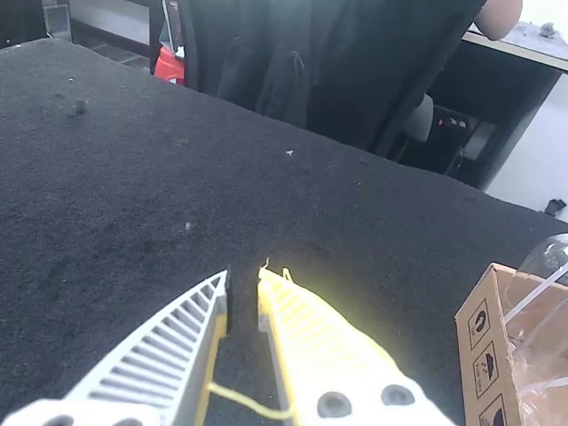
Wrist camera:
Question: Work out how far the surface at 157,246 is from the camera's viewpoint. Measure in inches. Answer in JSON.
Answer: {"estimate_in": 12.7}

Question: Find the real distance, not the image one, between the surface at 364,285 and the surface at 157,246. Measure in inches. Answer in JSON.
Answer: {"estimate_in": 6.7}

Question: Which is further into the scene, the surface at 319,411 or the surface at 507,125? Answer in JSON.
Answer: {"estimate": "surface at 507,125"}

Question: What's the distance to the surface at 527,270 from the camera position in inches? Answer in JSON.
Answer: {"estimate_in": 10.0}

